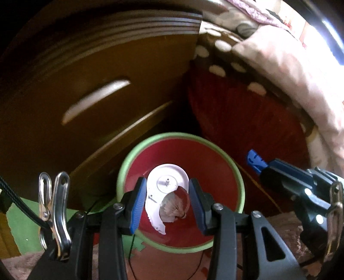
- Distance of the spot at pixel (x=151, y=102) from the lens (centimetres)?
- 22.6 cm
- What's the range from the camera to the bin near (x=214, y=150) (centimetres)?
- 28.2 cm
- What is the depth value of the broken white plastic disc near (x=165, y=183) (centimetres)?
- 12.5 cm
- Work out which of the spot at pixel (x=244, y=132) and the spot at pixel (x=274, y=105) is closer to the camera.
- the spot at pixel (x=274, y=105)
